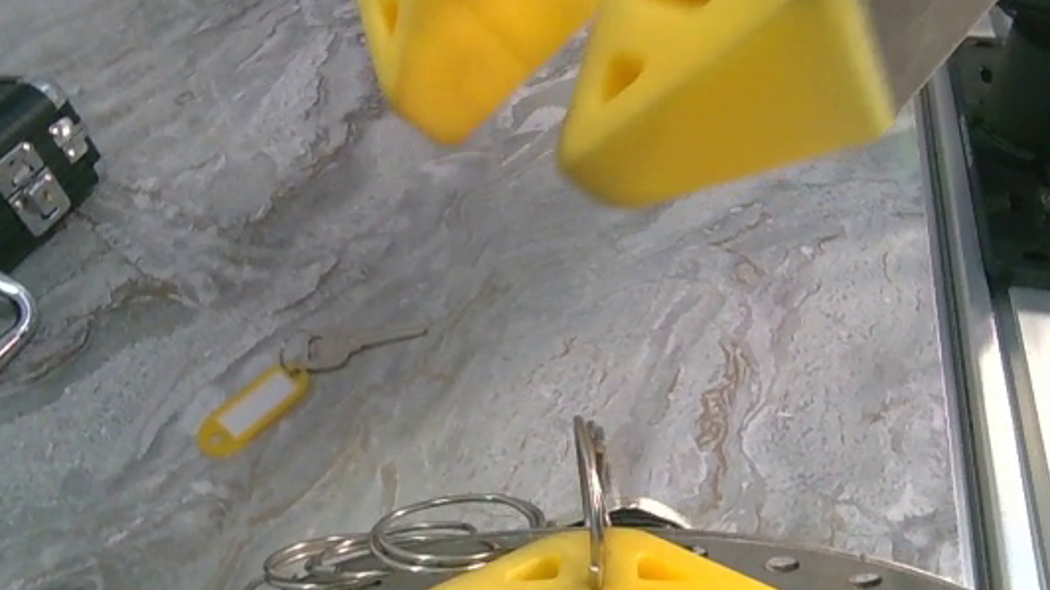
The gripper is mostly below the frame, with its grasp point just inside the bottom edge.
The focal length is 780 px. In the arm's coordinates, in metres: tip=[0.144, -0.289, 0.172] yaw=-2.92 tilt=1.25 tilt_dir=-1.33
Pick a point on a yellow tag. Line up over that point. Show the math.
Yellow tag: pixel (267, 399)
Spot straight below the gripper: below the image
Offset right in the image ≈ -0.142 m
Offset up in the image ≈ 0.151 m
Image right, in the arm's axes = (cos(yaw), sin(yaw)) = (cos(-2.92), sin(-2.92)) = (-0.976, -0.220)
Image up, in the arm's axes = (-sin(yaw), cos(yaw)) = (0.220, -0.976)
Move = offset right · image right + offset up · image up = -0.142 · (-0.976, -0.220) + 0.151 · (0.220, -0.976) = (0.172, -0.116) m
Target = tip + move = (0.144, -0.289) + (0.172, -0.116) = (0.316, -0.405) m
Length of the move = √(0.172² + (-0.116)²) = 0.207 m
Lined up before moving (within 0.02 m)? 0.207 ≥ 0.02, so no
